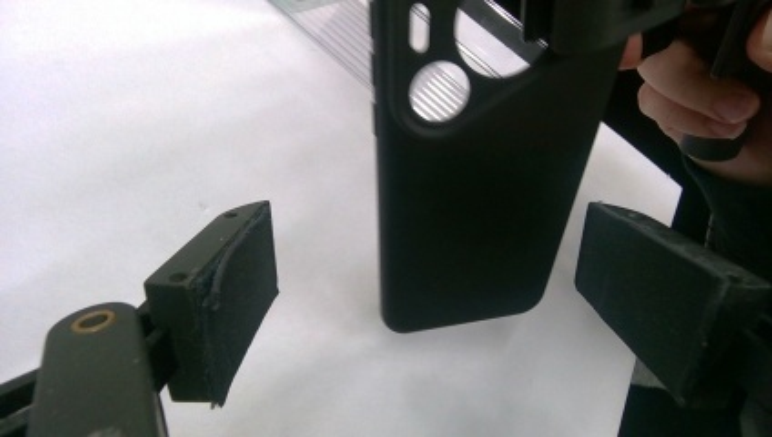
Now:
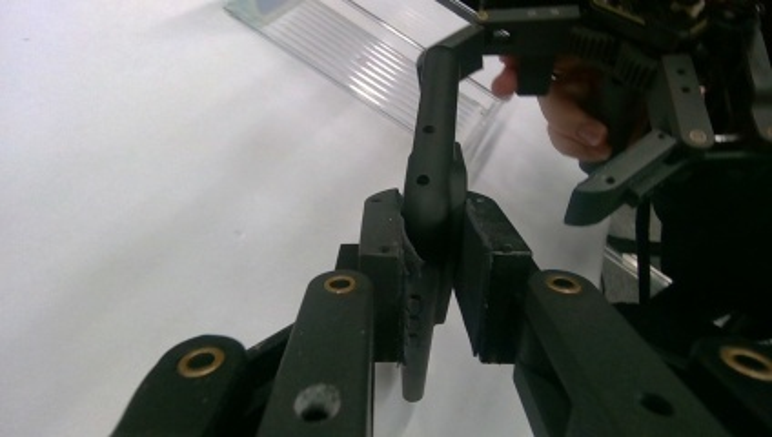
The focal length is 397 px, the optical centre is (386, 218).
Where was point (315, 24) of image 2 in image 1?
[351, 22]
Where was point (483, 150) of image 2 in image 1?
hidden
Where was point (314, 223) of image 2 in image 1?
[295, 213]
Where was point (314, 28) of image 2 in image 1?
[348, 25]
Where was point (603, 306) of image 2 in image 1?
on the gripper
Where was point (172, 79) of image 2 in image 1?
[179, 38]
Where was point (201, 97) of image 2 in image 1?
[205, 61]
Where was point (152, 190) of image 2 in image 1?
[114, 139]
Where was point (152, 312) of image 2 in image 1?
[59, 272]
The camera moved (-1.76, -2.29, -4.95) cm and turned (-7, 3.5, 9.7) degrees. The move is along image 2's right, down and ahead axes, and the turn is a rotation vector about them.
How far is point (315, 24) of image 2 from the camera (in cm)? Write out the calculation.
In image 1: (351, 22)
Lens distortion: small
Without the rotation = (351, 22) rotated by (7, -3.5, -9.7) degrees = (283, -33)
Parallax in y = -33 - 24 = -57 px
Pixels from centre = -33 - 218 = -251 px
Depth = (focal length * move down - pixels from centre * move ahead) / parallax = (397 * (-2.29) - (-251) * (-4.95)) / (-57) = (-909.13 - 1242.45) / (-57) = -2151.58 / (-57) = 37.7 cm
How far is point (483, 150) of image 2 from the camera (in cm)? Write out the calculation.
In image 1: hidden, so can't triangulate
Depth ≈ 36.7 cm
